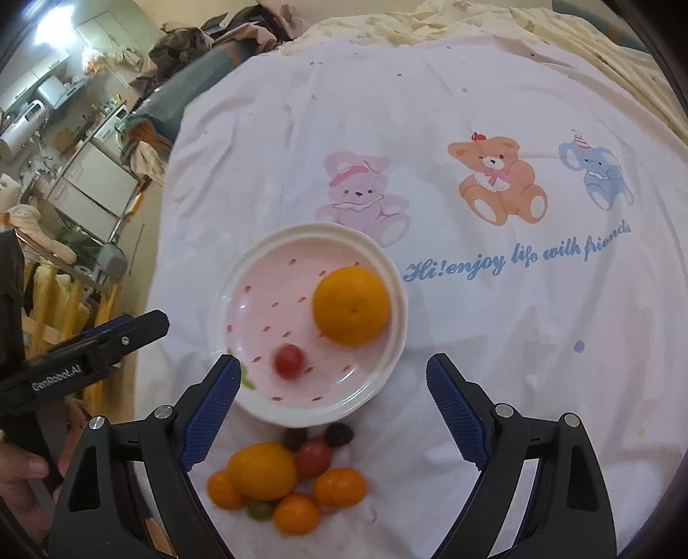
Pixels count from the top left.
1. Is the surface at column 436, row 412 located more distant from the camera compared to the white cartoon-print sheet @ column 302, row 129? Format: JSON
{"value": false}
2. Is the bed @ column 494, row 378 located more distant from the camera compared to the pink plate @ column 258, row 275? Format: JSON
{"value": false}
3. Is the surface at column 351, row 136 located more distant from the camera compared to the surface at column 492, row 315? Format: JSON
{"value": true}
